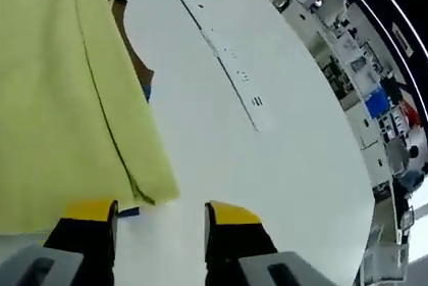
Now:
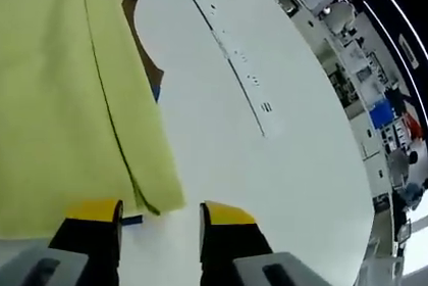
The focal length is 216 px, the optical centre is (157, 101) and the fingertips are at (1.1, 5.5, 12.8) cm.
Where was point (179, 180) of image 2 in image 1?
[173, 172]
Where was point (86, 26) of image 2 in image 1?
[78, 32]
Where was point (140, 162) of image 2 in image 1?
[135, 160]
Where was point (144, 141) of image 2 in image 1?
[137, 139]
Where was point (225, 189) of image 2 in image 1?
[219, 181]
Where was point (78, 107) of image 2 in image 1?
[75, 111]
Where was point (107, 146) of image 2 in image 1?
[104, 147]
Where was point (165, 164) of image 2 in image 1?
[159, 160]
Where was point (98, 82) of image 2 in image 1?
[92, 85]
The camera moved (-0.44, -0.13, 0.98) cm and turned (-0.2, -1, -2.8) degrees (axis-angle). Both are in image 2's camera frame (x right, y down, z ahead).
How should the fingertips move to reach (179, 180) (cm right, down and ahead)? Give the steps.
Match in image 1: (173, 172)
Lens distortion: small
With the camera's turn undone = (173, 172) rotated by (0.2, 1, 2.8) degrees = (173, 172)
Shift in y = 172 - 180 = -8 px, too small to triangulate
Depth ≈ 14.7 cm
Right of the camera ≈ 1.5 cm
Down from the camera ≈ 5.6 cm
From the fingertips = (right, down, depth) - fingertips = (1.5, 5.6, 14.7) - (1.1, 5.5, 12.8) = (0.4, 0.1, 1.9) cm
Between the fingers? no
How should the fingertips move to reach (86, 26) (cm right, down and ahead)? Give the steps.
Match in image 1: (78, 32)
Lens distortion: too large to triangulate
Depth ≈ 18.2 cm
Right of the camera ≈ -6.6 cm
Down from the camera ≈ -6.9 cm
From the fingertips = (right, down, depth) - fingertips = (-6.6, -6.9, 18.2) - (1.1, 5.5, 12.8) = (-7.7, -12.4, 5.4) cm
Between the fingers? no
